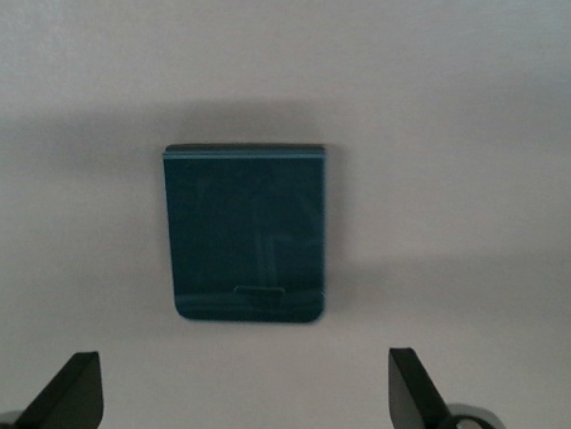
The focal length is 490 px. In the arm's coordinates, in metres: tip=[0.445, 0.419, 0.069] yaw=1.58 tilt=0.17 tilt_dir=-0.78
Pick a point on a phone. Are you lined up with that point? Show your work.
Phone: at (247, 231)
Going straight down, the gripper lands at: (266, 288)
Gap right in the picture ≈ -0.008 m
Gap up in the picture ≈ 0.027 m
Picture right, in the arm's axes = (cos(yaw), sin(yaw)) = (cos(1.58), sin(1.58)) = (-0.009, 1.000)
Picture up, in the arm's axes = (-sin(yaw), cos(yaw)) = (-1.000, -0.009)
Move = gap right · picture right + gap up · picture up = -0.008 · (-0.009, 1.000) + 0.027 · (-1.000, -0.009) = (-0.027, -0.008) m
Target = tip + move = (0.445, 0.419) + (-0.027, -0.008) = (0.418, 0.411) m
Length of the move = √((-0.027)² + (-0.008)²) = 0.028 m
Lined up (within 0.02 m)? 0.028 ≥ 0.02, so no
